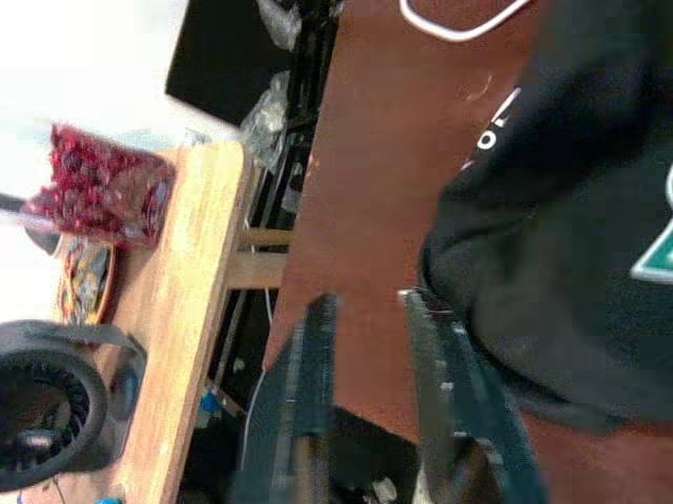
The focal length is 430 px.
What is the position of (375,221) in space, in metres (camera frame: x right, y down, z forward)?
(0.023, -0.019, 0.280)

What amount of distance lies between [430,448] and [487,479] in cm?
1.6

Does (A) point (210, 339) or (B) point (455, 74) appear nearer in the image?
(B) point (455, 74)

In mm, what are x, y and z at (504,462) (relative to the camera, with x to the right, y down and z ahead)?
(24, 31, 61)

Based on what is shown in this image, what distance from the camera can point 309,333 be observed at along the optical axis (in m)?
0.087

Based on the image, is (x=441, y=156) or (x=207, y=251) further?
(x=207, y=251)

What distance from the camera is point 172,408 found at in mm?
484

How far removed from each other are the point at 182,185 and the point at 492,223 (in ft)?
1.785

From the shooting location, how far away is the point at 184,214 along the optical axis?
0.603 meters

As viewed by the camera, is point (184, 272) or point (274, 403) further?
point (184, 272)

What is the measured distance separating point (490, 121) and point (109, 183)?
0.556 metres

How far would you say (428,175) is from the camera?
25.7 cm

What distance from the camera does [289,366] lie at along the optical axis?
7.8 centimetres

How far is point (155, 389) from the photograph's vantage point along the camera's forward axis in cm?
52.5

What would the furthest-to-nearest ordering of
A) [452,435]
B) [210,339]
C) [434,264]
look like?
1. [210,339]
2. [434,264]
3. [452,435]

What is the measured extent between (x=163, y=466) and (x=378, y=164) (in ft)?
1.342

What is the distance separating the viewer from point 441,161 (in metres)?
0.253

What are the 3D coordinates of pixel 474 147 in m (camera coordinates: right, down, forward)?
(0.074, -0.057, 0.237)

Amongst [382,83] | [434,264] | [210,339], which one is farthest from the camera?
[210,339]

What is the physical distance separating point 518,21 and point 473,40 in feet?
0.093

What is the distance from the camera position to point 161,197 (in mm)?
647

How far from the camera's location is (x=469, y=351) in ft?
0.263
